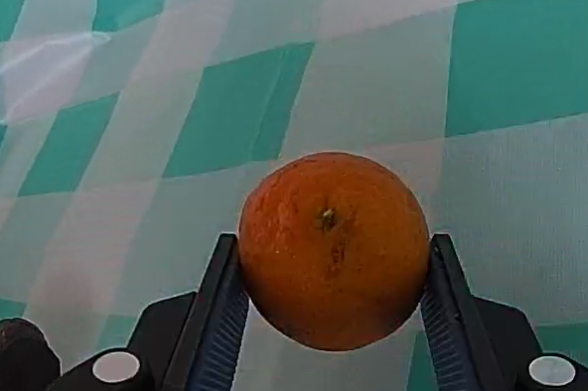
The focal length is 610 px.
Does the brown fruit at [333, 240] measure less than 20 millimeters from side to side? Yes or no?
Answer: No
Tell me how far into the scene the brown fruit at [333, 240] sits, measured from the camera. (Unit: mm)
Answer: Depth: 105 millimeters.
